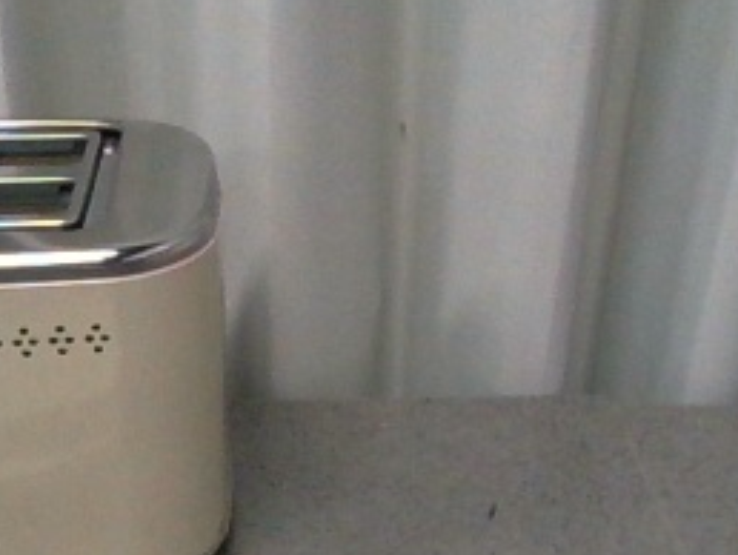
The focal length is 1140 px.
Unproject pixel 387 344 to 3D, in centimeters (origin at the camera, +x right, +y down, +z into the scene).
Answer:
(1.1, 4.3, 72.4)

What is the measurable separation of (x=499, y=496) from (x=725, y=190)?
0.213 metres

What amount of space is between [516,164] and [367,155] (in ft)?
0.274

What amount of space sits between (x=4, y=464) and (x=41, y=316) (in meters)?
0.071

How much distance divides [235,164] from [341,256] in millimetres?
86

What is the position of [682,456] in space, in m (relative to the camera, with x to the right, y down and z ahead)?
(0.174, 0.101, 0.647)

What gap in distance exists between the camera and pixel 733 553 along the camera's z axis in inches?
22.23

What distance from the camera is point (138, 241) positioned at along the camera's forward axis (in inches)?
16.64

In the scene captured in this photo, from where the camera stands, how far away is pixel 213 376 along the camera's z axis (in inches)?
18.76

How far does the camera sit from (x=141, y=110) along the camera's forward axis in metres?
0.653

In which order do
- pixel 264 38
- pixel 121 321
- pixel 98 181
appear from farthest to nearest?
pixel 264 38 → pixel 98 181 → pixel 121 321

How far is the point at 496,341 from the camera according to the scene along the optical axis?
2.280 ft

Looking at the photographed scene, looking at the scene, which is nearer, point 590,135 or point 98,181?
point 98,181

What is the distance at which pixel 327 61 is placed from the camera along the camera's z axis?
612 millimetres

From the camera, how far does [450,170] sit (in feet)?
2.179

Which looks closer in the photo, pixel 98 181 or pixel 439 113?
pixel 98 181

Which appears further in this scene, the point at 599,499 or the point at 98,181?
the point at 599,499

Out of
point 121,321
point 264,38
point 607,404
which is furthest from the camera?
point 607,404

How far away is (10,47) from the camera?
593 millimetres

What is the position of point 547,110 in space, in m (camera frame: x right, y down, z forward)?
(0.091, -0.086, 0.611)

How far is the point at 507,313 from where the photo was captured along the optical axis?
0.682m

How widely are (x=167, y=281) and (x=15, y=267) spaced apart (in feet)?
0.185

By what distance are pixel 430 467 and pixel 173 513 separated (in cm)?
18.4
